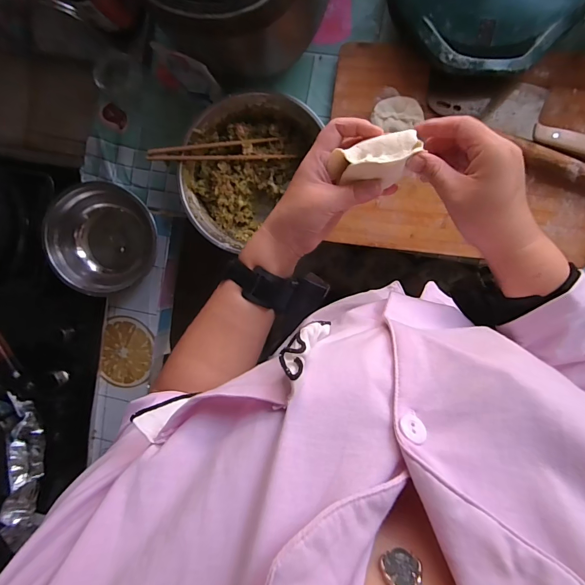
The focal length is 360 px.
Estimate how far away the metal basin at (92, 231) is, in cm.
67.6
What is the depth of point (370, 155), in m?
0.315
